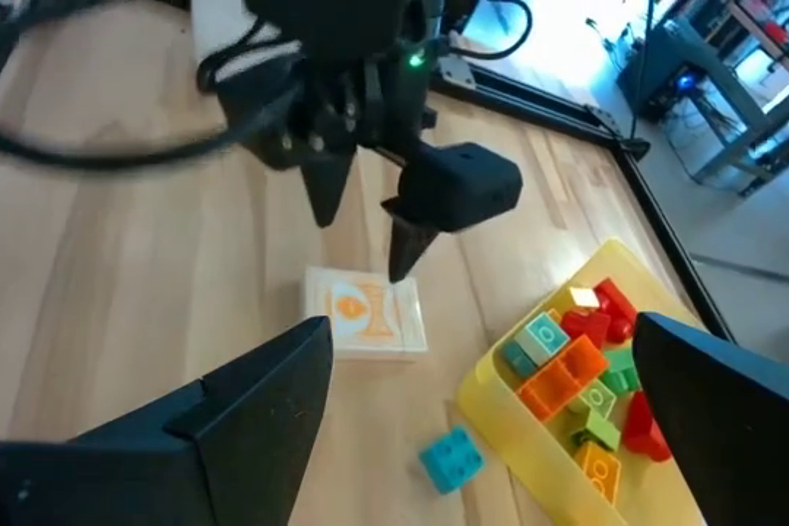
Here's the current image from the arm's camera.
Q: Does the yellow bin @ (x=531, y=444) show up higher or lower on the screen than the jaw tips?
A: The yellow bin @ (x=531, y=444) is lower in the frame.
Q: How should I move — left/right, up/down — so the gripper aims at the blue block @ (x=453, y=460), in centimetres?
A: You'd go 0.8 centimeters to the left and 18.3 centimeters down.
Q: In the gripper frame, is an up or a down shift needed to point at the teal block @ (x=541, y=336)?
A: In gripper coordinates, pointing straight at the teal block @ (x=541, y=336) requires the gripper to move down.
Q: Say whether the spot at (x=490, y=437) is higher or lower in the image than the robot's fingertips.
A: In the image, the spot at (x=490, y=437) appears lower than the robot's fingertips.
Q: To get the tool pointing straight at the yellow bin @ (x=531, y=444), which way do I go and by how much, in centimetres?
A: Shift 4.5 centimeters to the right and 17.7 centimeters down.
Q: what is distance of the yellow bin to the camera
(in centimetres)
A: 32.6 centimeters.
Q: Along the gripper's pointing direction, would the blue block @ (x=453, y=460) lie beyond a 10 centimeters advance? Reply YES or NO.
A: YES
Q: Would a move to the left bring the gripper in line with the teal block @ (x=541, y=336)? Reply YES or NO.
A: NO
